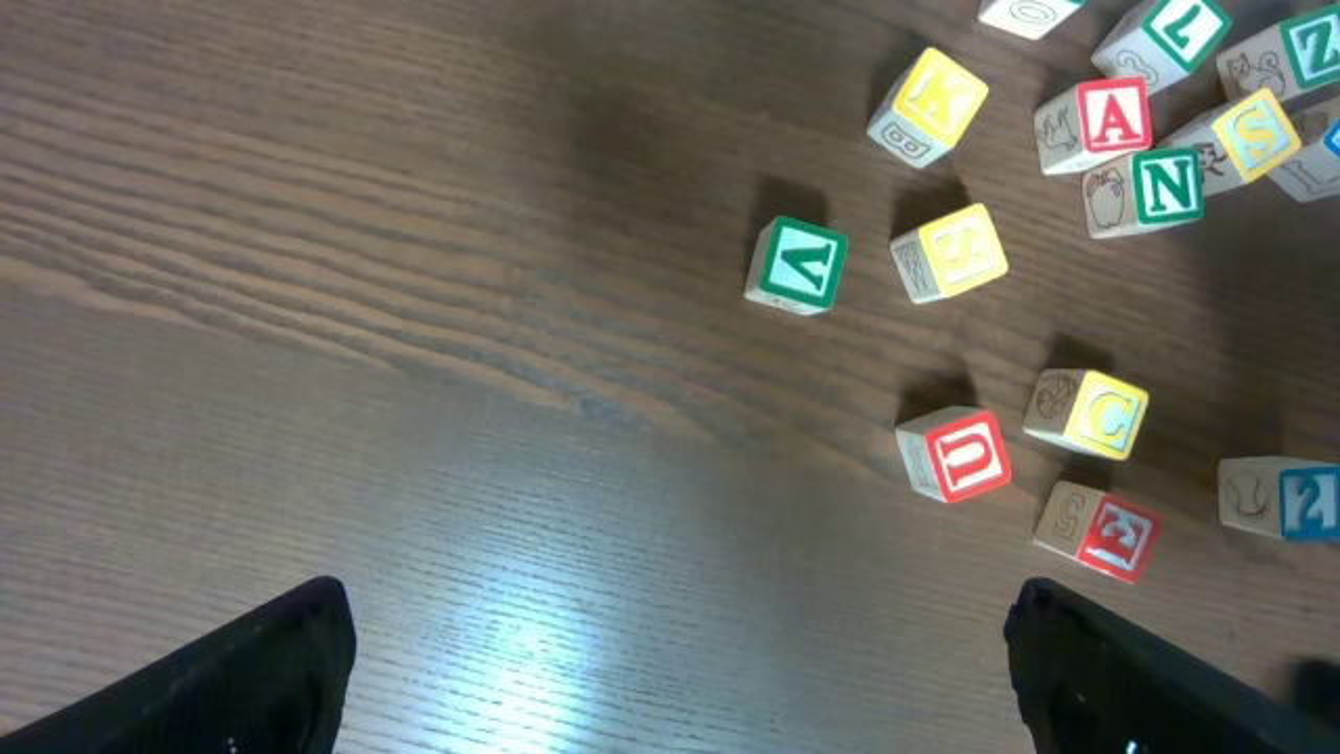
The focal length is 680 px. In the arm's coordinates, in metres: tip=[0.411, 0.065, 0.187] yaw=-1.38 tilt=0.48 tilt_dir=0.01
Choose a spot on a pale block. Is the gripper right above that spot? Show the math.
Pale block: pixel (798, 262)
Spot straight below the gripper: (629, 466)
Error right in the image ≈ 0.064 m
Error up in the image ≈ 0.082 m
Image right, in the arm's axes = (cos(yaw), sin(yaw)) = (cos(-1.38), sin(-1.38)) = (0.190, -0.982)
Image up, in the arm's axes = (-sin(yaw), cos(yaw)) = (0.982, 0.190)
Move = error right × image right + error up × image up = 0.064 × (0.190, -0.982) + 0.082 × (0.982, 0.190) = (0.093, -0.047) m
New position = tip + move = (0.411, 0.065) + (0.093, -0.047) = (0.504, 0.018) m
Distance to move = √(0.093² + (-0.047)²) = 0.104 m
Lined up (within 0.02 m)? 0.104 ≥ 0.02, so no
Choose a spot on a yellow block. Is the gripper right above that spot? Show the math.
Yellow block: pixel (943, 95)
Spot straight below the gripper: (629, 466)
Error right in the image ≈ 0.121 m
Error up in the image ≈ 0.150 m
Image right, in the arm's axes = (cos(yaw), sin(yaw)) = (cos(-1.38), sin(-1.38)) = (0.190, -0.982)
Image up, in the arm's axes = (-sin(yaw), cos(yaw)) = (0.982, 0.190)
Move = error right × image right + error up × image up = 0.121 × (0.190, -0.982) + 0.150 × (0.982, 0.190) = (0.170, -0.090) m
New position = tip + move = (0.411, 0.065) + (0.170, -0.090) = (0.581, -0.025) m
Distance to move = √(0.170² + (-0.090)²) = 0.192 m
Lined up (within 0.02 m)? 0.192 ≥ 0.02, so no
